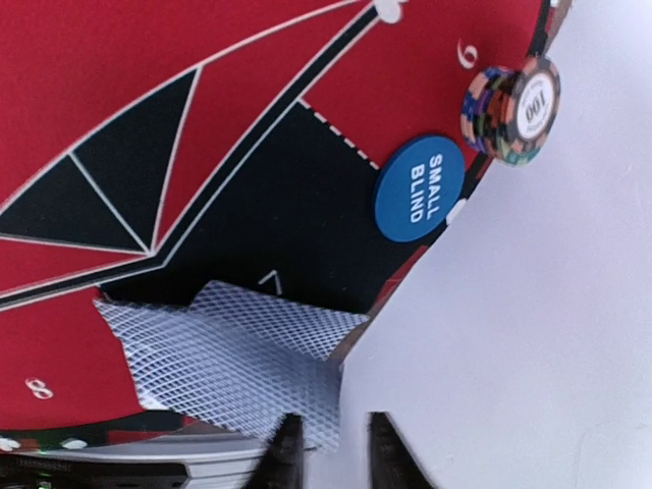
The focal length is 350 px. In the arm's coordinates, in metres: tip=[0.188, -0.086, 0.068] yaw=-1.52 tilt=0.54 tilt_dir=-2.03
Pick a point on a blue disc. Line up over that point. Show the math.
Blue disc: pixel (422, 178)
Where the gripper would land: (271, 315)
Error right in the image ≈ 0.071 m
Error up in the image ≈ 0.035 m
Image right, in the arm's axes = (cos(yaw), sin(yaw)) = (cos(-1.52), sin(-1.52)) = (0.051, -0.999)
Image up, in the arm's axes = (-sin(yaw), cos(yaw)) = (0.999, 0.051)
Move = error right × image right + error up × image up = 0.071 × (0.051, -0.999) + 0.035 × (0.999, 0.051) = (0.039, -0.069) m
Target = tip + move = (0.188, -0.086) + (0.039, -0.069) = (0.227, -0.155) m
Length of the move = √(0.039² + (-0.069)²) = 0.079 m
Already lined up (within 0.02 m)? 0.079 ≥ 0.02, so no
